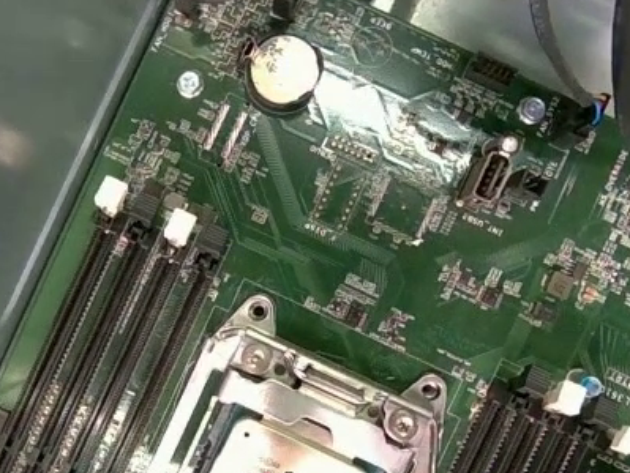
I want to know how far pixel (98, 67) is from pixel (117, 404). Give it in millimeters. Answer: 96 mm
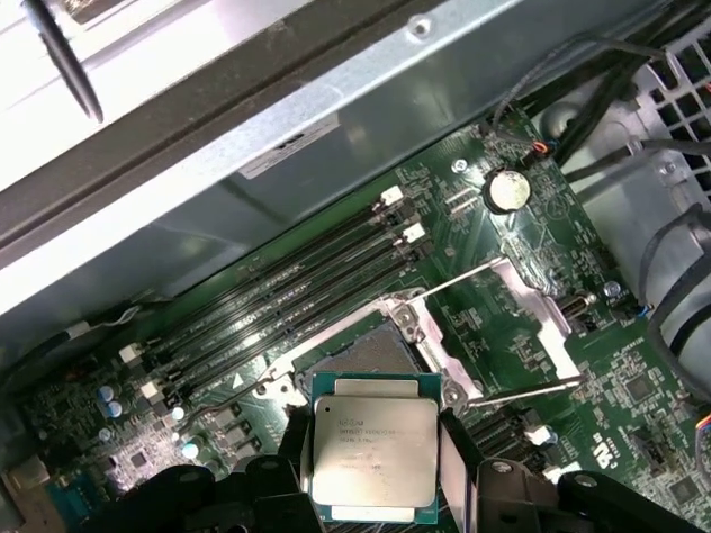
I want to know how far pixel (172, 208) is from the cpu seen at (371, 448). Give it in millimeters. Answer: 105 mm
